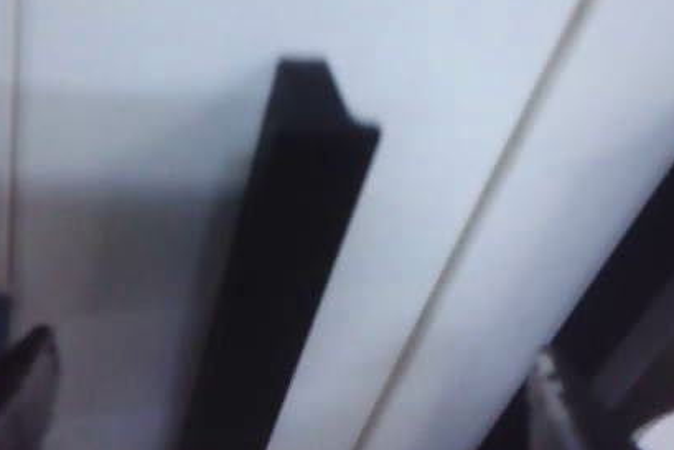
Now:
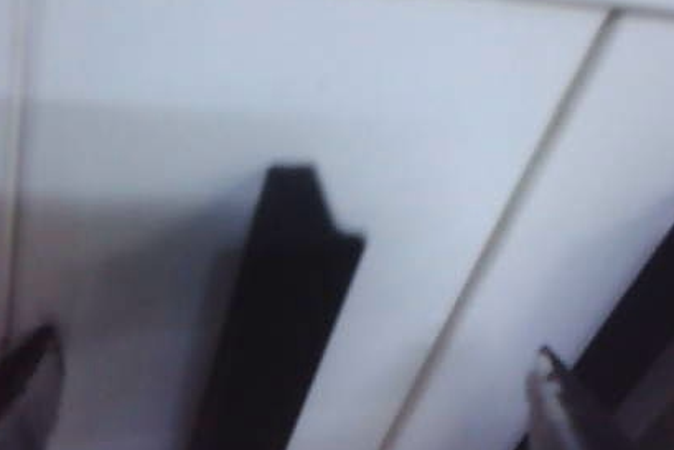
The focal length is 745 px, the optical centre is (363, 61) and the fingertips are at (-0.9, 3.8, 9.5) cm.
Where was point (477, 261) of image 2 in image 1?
[488, 180]
